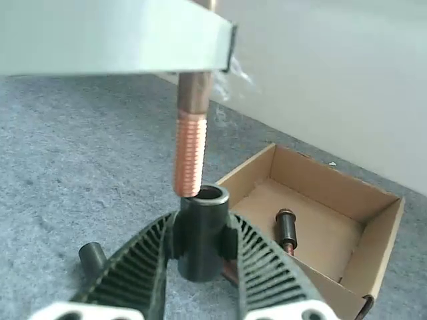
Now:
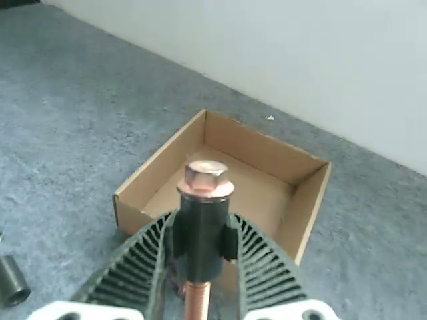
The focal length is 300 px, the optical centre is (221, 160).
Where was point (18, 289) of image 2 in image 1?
hidden
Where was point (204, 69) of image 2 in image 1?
[267, 120]
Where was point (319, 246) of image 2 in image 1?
[396, 284]
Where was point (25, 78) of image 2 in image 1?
[116, 115]
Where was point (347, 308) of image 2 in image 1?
out of view
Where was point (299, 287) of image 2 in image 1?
on the gripper
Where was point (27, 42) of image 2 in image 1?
[118, 91]
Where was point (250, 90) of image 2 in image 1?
[311, 138]
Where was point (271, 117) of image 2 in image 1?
[333, 163]
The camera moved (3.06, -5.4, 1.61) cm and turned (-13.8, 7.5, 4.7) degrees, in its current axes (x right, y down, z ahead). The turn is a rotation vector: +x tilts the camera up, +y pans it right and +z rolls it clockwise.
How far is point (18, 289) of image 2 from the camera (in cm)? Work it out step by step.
Same point in image 1: hidden, so can't triangulate
Depth by eye ≈ 21.3 cm
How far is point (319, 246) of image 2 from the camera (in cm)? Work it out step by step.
Same point in image 1: (396, 284)
Lens distortion: small
Corrected for the turn = (396, 284) rotated by (13.8, -7.5, -4.7) degrees = (344, 190)
Disparity in y = 190 - 246 = -56 px
Pixels from centre = 190 - 160 = 30 px
Depth = (focal length * move down - pixels from centre * move ahead) / disparity = (300 * (-5.4) - 30 * 1.61) / (-56) = (-1620 - 48.3) / (-56) = -1668.3 / (-56) = 29.8 cm
